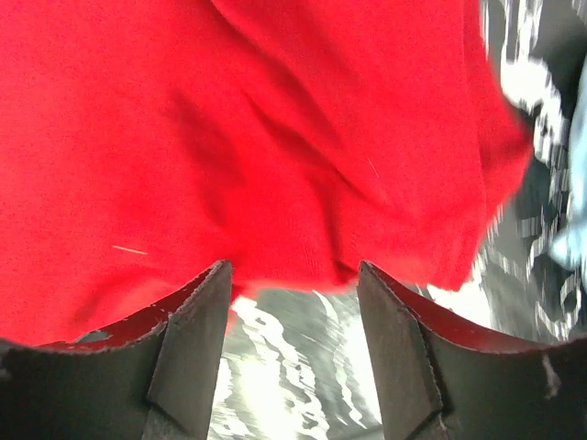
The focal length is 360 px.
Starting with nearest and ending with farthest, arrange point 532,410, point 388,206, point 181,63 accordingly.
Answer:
point 532,410, point 181,63, point 388,206

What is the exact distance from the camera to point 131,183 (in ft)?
0.69

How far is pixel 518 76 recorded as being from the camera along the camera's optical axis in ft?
0.67

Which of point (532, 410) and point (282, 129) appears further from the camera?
point (282, 129)

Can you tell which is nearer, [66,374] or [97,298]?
[66,374]

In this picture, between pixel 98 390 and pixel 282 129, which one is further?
pixel 282 129

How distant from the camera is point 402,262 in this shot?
0.23 m

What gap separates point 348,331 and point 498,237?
0.403ft

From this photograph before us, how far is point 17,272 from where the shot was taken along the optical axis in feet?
0.73

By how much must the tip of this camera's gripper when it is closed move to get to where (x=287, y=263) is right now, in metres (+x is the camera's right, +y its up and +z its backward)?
(-0.004, -0.005, -0.077)

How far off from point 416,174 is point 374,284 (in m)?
0.12

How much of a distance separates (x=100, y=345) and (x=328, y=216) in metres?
0.17

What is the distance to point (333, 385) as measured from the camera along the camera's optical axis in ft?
0.93

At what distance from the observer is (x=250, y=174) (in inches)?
8.41

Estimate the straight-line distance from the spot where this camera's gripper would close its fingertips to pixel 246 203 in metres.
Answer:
0.08

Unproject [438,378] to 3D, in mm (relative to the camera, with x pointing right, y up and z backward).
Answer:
(26, -28, -65)

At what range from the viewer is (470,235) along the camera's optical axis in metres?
0.23

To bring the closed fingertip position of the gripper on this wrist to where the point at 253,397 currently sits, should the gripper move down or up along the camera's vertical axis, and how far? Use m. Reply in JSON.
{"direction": "down", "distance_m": 0.117}

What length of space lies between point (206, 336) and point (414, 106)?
16.7cm

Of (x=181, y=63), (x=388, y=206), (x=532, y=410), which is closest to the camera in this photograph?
(x=532, y=410)

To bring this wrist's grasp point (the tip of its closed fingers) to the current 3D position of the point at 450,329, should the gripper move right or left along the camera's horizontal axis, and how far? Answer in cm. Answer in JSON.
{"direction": "right", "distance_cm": 3.5}

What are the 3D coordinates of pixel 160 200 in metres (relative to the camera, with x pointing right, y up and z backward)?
(-0.082, 0.014, -0.213)

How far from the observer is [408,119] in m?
0.21

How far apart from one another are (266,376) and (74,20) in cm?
25.4

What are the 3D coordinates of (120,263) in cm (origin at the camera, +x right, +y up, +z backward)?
(-11.1, -2.5, -22.4)

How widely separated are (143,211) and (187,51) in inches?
3.70

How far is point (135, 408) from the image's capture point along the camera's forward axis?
63 mm
